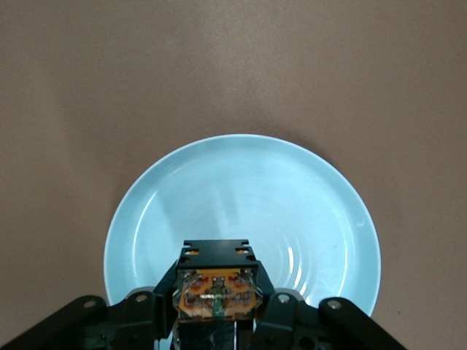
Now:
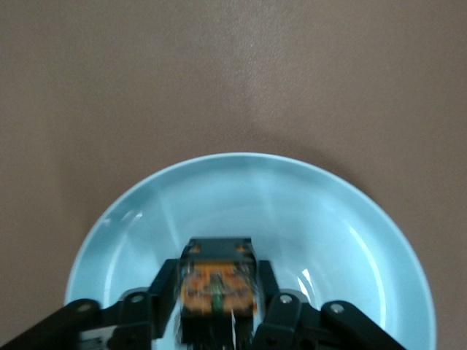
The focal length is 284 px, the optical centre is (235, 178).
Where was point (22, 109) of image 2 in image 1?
[66, 95]
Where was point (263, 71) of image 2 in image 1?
[257, 60]
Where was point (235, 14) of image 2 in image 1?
[235, 17]
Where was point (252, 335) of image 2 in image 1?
moved
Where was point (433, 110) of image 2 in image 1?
[386, 87]
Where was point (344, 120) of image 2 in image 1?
[320, 97]
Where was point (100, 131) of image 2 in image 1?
[130, 111]
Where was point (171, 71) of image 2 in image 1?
[186, 62]
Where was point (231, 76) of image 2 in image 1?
[233, 65]
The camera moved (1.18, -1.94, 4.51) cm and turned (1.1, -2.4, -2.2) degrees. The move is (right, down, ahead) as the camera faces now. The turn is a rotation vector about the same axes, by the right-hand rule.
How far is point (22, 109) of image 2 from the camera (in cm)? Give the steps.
Match in image 1: (66, 95)
Lens distortion: small
With the camera's turn undone = (66, 95) rotated by (-1.1, 2.4, 2.2) degrees = (86, 97)
Parallax in x = 86 − 22 = 64 px
Pixels from centre = 86 − 235 = -149 px
Depth = (focal length × move right − pixels from centre × move ahead) ÷ parallax = (284 × 1.18 − (-149) × 4.51) ÷ 64 = (335.12 − (-671.99)) ÷ 64 = 1007.11 ÷ 64 = 15.7 cm
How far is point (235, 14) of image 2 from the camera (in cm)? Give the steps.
Match in image 1: (235, 17)
Lens distortion: small
With the camera's turn undone = (235, 17) rotated by (-1.1, 2.4, 2.2) degrees = (253, 24)
Parallax in x = 253 − 235 = 18 px
Pixels from centre = 253 − 235 = 18 px
Depth = (focal length × move right − pixels from centre × move ahead) ÷ parallax = (284 × 1.18 − 18 × 4.51) ÷ 18 = (335.12 − 81.18) ÷ 18 = 253.94 ÷ 18 = 14.1 cm
